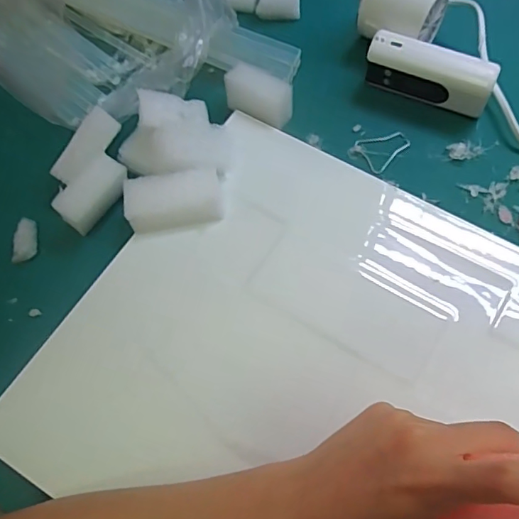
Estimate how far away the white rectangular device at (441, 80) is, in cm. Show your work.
Endpoints: (367, 52), (492, 93)
Physical size ≈ 10.1 cm
Size in pixels = sqrt((492 - 367)^2 + (93 - 52)^2) = 132 px
Focal length ≈ 500 px
Distance from the camera = focal length * physical size / size in pixels = 500 * 10.1 / 132 = 38.3 cm
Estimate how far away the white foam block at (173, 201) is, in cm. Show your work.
Endpoints: (123, 208), (223, 194)
Physical size ≈ 7.1 cm
Size in pixels = sqrt((223 - 123)^2 + (208 - 194)^2) = 101 px
Distance from the camera = focal length * physical size / size in pixels = 500 * 7.1 / 101 = 35.1 cm
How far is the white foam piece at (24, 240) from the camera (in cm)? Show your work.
Endpoints: (24, 217), (22, 263)
Physical size ≈ 3.3 cm
Size in pixels = sqrt((24 - 22)^2 + (263 - 217)^2) = 46 px
Distance from the camera = focal length * physical size / size in pixels = 500 * 3.3 / 46 = 35.9 cm
